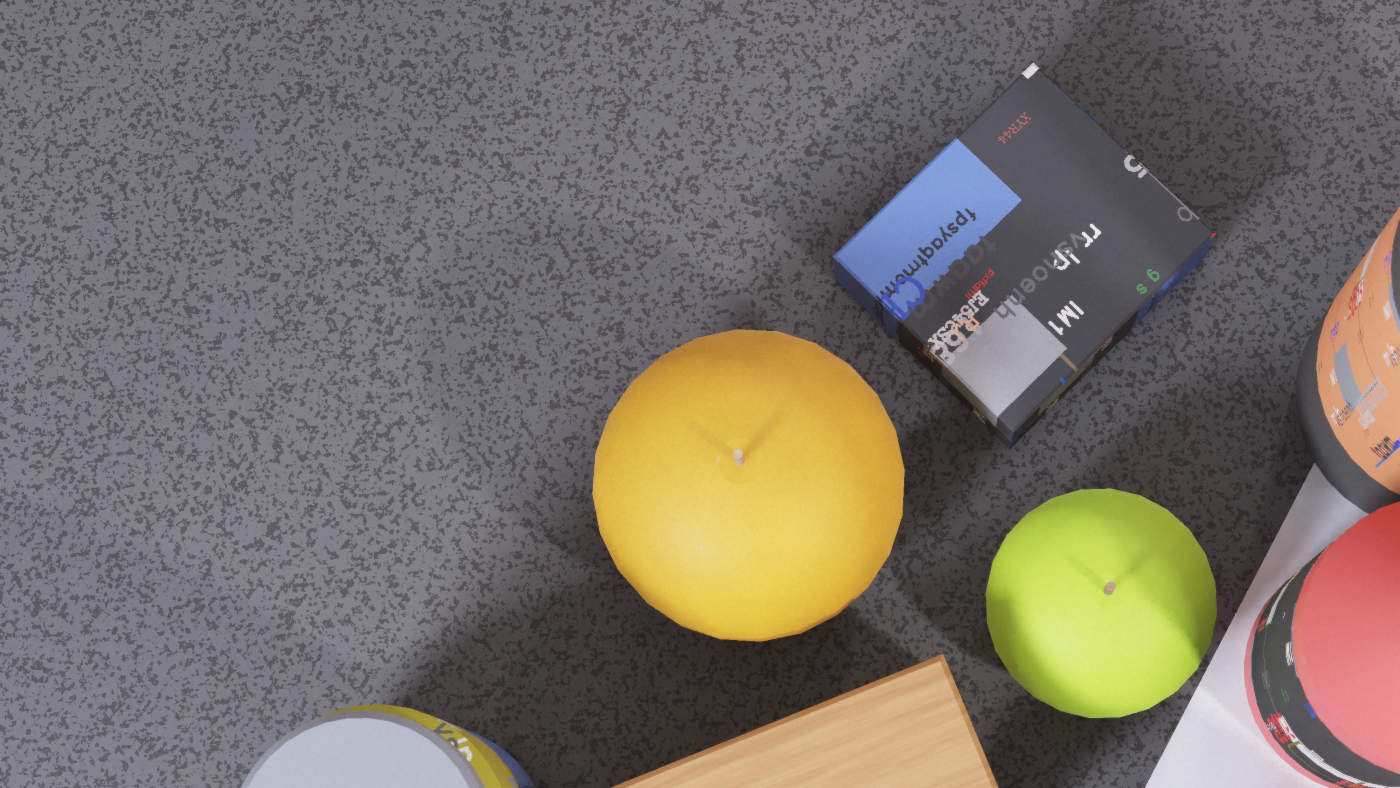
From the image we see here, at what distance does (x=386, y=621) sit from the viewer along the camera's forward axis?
2.472 ft

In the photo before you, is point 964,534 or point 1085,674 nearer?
point 1085,674

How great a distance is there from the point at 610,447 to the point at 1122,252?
153 mm

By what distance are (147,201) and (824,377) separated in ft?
0.735

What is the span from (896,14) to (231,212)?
0.205 m

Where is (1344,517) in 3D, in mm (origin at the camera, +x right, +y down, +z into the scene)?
(181, 35, 738)

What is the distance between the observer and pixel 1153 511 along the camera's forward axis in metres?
0.699

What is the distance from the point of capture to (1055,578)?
68.7 centimetres

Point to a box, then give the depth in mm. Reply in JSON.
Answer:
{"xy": [1022, 255], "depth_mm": 730}

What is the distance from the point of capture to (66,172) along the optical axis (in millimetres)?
787

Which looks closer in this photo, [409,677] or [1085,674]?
[1085,674]

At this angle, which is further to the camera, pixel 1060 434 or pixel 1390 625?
pixel 1060 434

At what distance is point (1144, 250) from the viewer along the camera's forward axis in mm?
728

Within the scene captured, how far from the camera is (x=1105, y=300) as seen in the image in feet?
2.381

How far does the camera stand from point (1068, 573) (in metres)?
0.686

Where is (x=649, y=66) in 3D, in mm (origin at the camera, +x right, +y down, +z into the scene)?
(-15, -97, 779)

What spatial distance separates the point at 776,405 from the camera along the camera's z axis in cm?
68.0

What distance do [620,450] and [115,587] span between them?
0.169m
